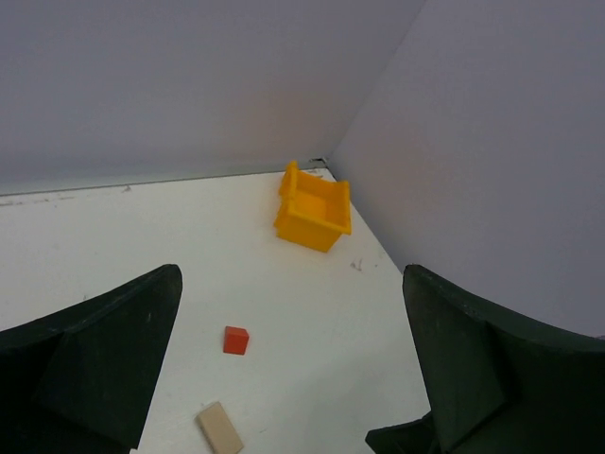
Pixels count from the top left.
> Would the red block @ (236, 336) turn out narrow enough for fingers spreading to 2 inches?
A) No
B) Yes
B) Yes
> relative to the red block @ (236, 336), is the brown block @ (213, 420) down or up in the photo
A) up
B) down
B) down
